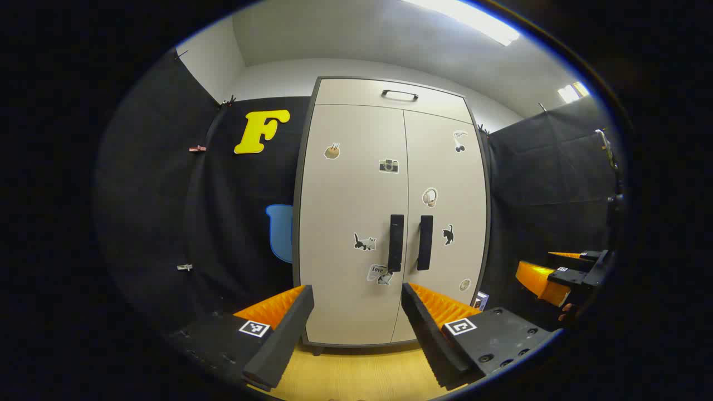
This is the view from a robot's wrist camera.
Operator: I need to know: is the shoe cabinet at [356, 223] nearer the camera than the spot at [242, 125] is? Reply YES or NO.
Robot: YES
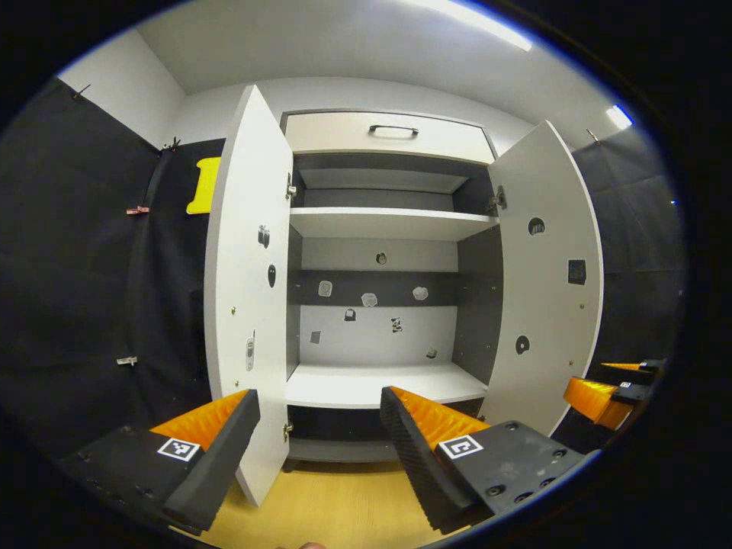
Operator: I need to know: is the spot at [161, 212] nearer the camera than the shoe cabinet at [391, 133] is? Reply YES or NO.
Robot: NO
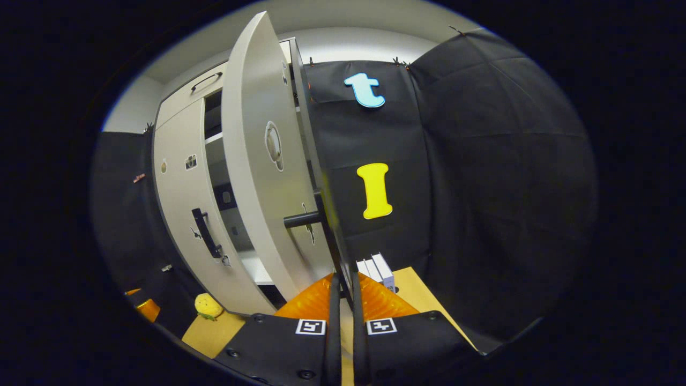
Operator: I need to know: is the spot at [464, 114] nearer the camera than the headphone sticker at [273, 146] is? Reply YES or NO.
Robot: NO
